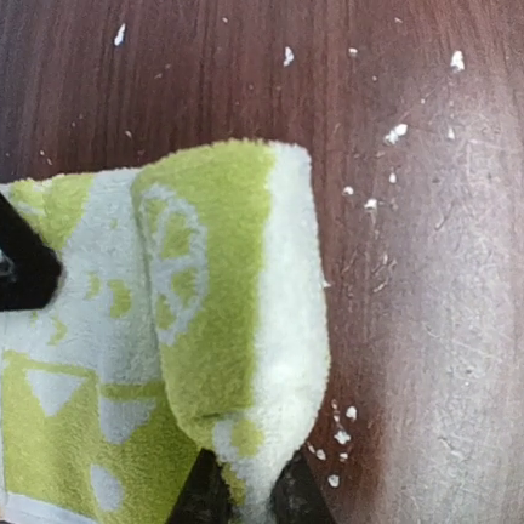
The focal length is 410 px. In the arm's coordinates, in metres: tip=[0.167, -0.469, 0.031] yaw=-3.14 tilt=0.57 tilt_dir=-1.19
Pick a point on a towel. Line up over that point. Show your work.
Towel: pixel (178, 342)
Where the gripper would land: (266, 431)
Error right in the picture ≈ -0.013 m
Error up in the picture ≈ 0.031 m
Picture right, in the arm's axes = (cos(yaw), sin(yaw)) = (cos(-3.14), sin(-3.14)) = (-1.000, -0.002)
Picture up, in the arm's axes = (-sin(yaw), cos(yaw)) = (0.002, -1.000)
Move = error right × picture right + error up × picture up = -0.013 × (-1.000, -0.002) + 0.031 × (0.002, -1.000) = (0.013, -0.031) m
New position = tip + move = (0.167, -0.469) + (0.013, -0.031) = (0.180, -0.500) m
Length of the move = √(0.013² + (-0.031)²) = 0.034 m
Lined up before the move (within 0.02 m)? 0.034 ≥ 0.02, so no
